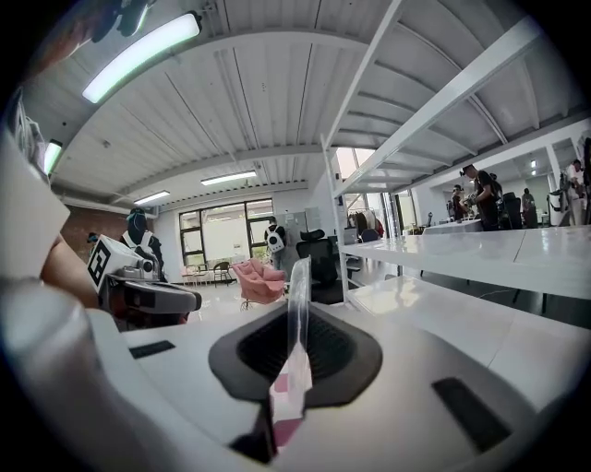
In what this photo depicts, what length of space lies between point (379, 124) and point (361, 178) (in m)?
0.570

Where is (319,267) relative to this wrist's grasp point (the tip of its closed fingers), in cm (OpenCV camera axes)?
(28.3, 35.4, 159.6)

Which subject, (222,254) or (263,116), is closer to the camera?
(263,116)

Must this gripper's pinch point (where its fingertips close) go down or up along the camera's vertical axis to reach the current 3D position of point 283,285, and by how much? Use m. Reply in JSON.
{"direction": "down", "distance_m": 0.743}

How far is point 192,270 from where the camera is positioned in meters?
3.924

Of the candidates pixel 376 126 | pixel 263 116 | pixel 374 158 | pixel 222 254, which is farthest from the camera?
pixel 222 254

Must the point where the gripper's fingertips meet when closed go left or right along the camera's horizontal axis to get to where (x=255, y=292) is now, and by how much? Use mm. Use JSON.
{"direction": "left", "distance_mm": 612}

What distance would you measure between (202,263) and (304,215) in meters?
3.684

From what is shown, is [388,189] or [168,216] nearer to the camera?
[388,189]

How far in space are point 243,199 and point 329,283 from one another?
3843 mm

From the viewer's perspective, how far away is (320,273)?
1690 mm

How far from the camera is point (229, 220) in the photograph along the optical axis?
4.250 metres

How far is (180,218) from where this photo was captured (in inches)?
161.28

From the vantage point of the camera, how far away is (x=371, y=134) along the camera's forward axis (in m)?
0.876

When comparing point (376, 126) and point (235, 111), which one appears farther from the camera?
point (235, 111)

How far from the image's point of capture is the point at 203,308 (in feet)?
7.592

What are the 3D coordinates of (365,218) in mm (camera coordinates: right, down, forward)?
(2144, -545, 4186)

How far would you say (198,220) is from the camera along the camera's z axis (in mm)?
4159

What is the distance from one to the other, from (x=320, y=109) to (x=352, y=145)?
3.778 ft

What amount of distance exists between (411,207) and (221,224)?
736.9cm

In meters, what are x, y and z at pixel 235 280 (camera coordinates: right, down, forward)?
(-1.907, 1.391, 3.947)

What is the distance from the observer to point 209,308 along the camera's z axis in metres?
2.318

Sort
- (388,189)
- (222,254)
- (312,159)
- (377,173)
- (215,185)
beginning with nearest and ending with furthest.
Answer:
(377,173) → (388,189) → (312,159) → (215,185) → (222,254)

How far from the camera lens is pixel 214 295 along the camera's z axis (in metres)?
2.987

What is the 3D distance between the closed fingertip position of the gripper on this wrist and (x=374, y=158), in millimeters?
640

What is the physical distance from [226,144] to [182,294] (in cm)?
275.1

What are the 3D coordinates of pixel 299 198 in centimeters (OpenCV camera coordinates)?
(6.0, -113.7, 427.1)
